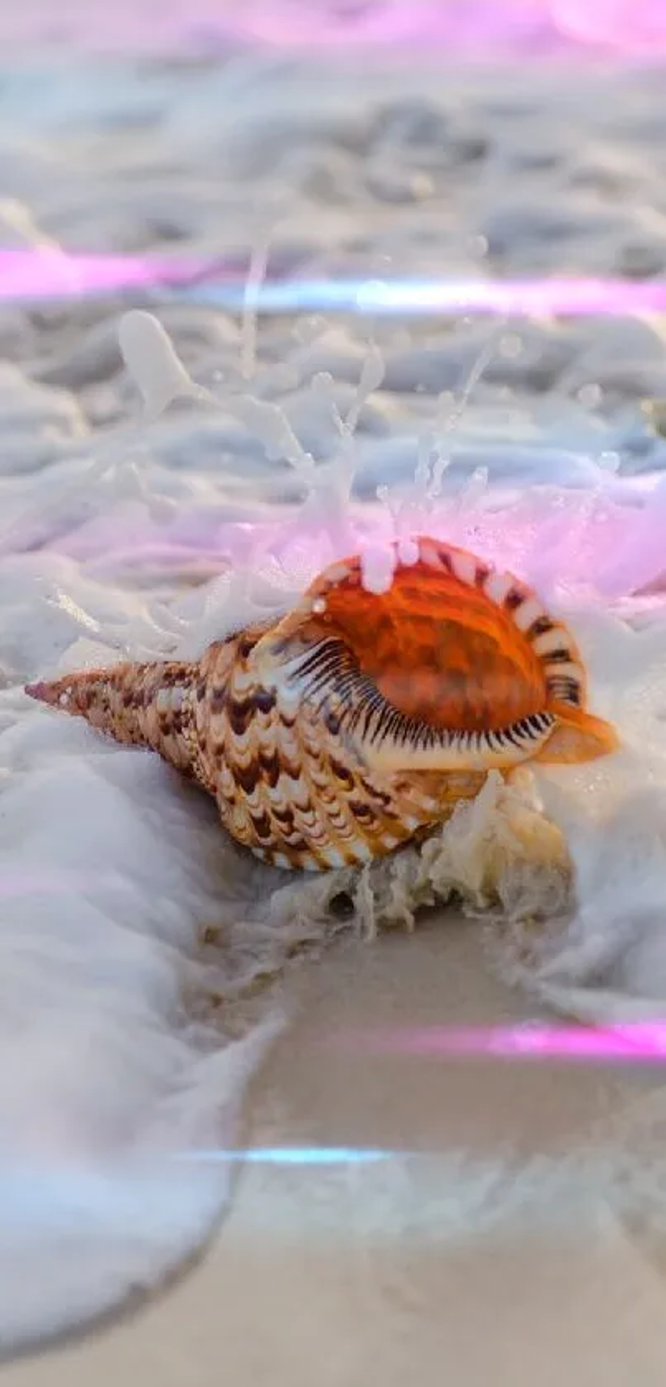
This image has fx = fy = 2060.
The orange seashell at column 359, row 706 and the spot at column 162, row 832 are 13.7 centimetres apart.
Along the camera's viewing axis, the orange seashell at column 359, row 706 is 92.9 centimetres out.
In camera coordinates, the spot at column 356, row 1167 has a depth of 81.5 centimetres.
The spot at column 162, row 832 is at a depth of 100.6 centimetres.
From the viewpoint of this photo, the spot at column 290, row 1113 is 84.4 centimetres away.
